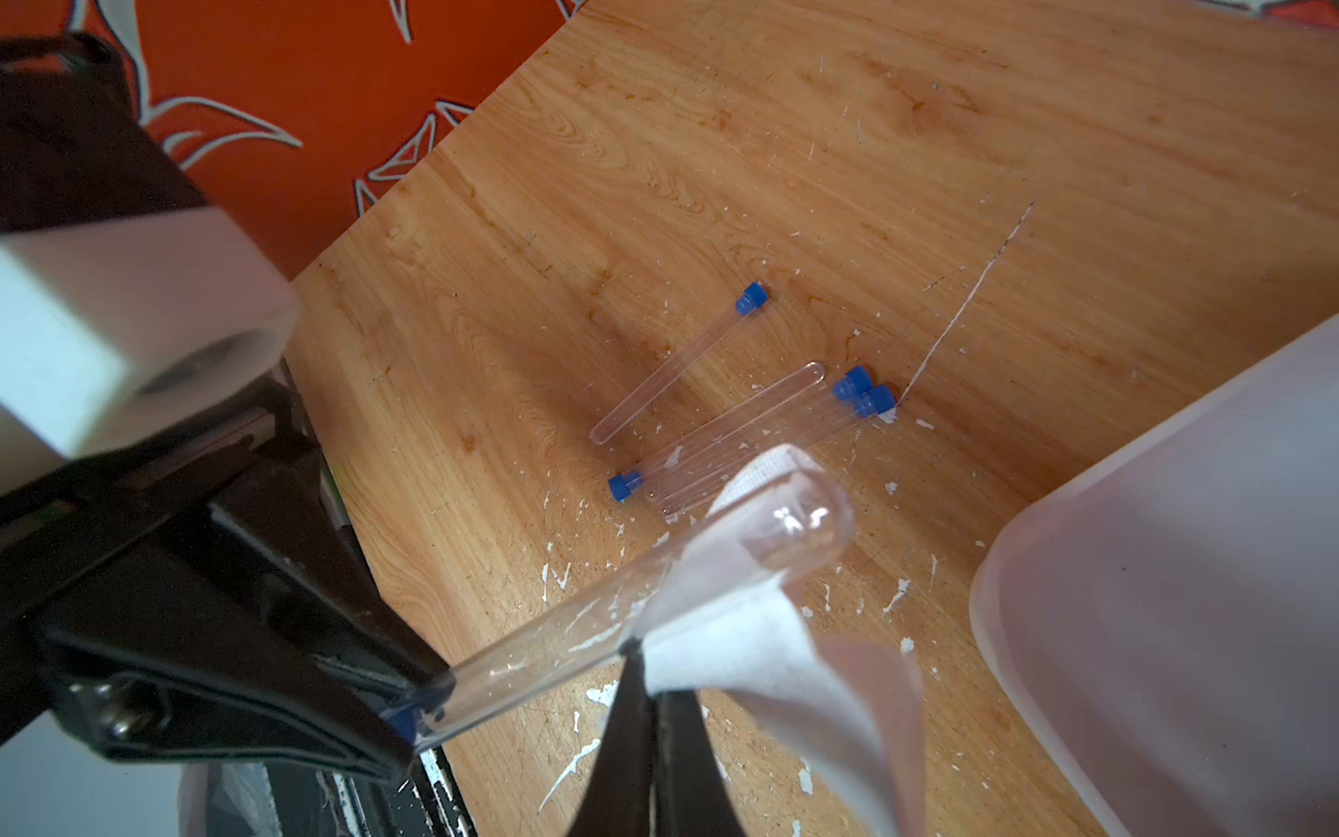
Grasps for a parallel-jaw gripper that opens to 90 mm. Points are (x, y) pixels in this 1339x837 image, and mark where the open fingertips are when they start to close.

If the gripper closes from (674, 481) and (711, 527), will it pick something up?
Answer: No

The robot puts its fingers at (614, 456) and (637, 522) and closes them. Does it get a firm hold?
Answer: Yes

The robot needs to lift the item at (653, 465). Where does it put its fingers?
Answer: [[610, 474], [646, 502]]

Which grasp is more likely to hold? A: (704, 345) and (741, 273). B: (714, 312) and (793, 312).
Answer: B

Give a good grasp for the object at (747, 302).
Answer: [[734, 291], [769, 319]]

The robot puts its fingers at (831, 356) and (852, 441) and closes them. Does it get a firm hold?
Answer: No

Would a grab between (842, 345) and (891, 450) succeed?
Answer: Yes

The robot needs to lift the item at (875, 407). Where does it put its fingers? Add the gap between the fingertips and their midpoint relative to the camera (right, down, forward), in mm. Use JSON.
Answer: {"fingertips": [[851, 354], [873, 437]], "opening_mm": 56, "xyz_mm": [134, -8, 302]}

